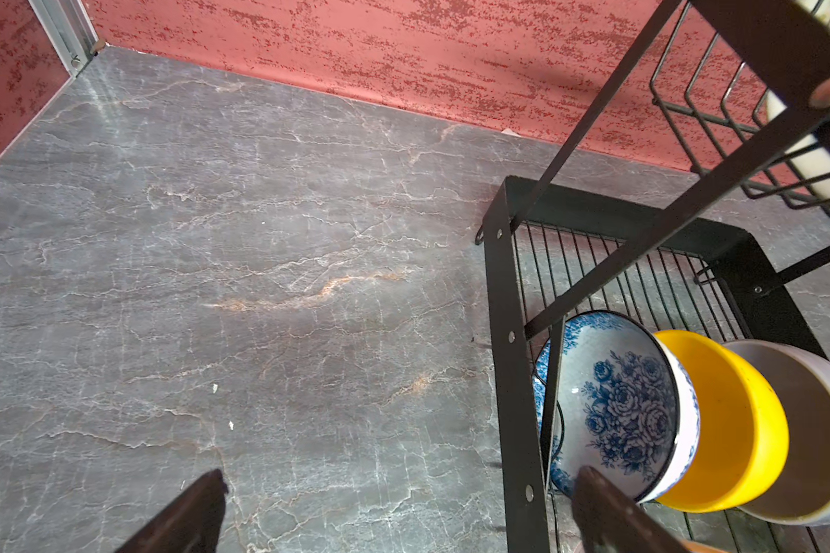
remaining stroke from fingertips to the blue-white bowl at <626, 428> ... 12 cm
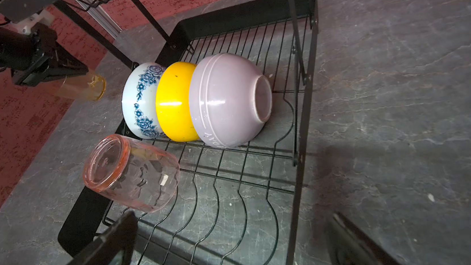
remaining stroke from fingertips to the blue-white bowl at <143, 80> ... 20 cm
